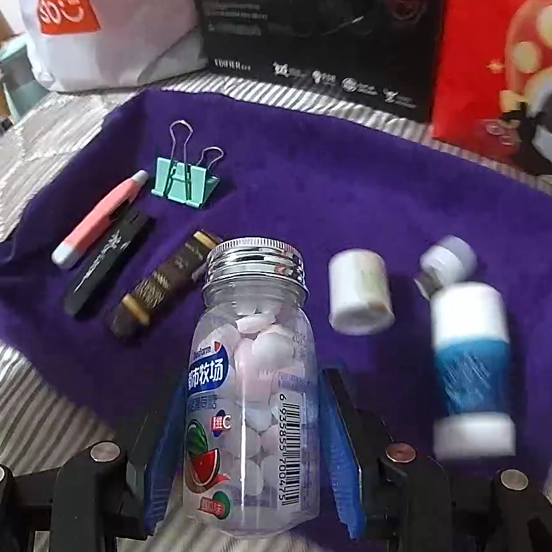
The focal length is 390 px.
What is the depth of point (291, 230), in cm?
22.9
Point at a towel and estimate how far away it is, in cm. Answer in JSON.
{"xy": [316, 183], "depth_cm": 24.3}
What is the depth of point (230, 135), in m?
0.264
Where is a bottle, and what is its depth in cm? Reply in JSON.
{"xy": [250, 475], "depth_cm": 8.6}
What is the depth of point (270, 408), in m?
0.093
